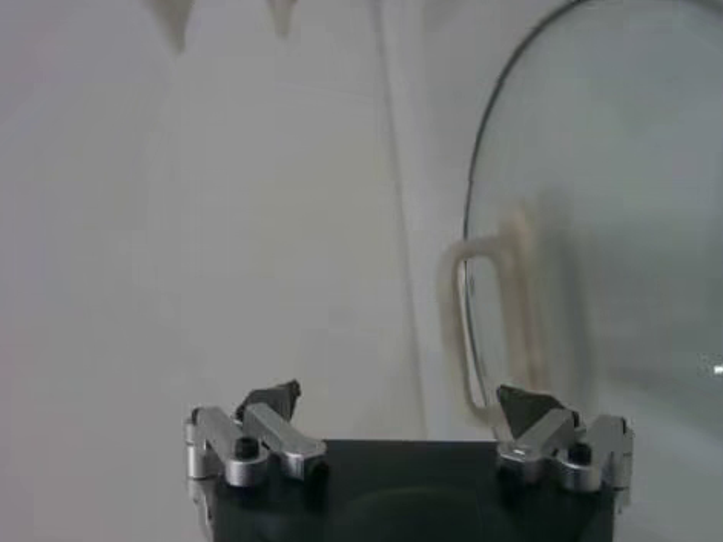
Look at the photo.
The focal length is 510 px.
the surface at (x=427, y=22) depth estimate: 0.43 m
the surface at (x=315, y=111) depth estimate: 0.59 m
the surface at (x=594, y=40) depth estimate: 0.23 m
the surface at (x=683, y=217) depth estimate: 0.19 m
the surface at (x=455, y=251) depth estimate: 0.43 m
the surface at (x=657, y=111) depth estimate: 0.19 m
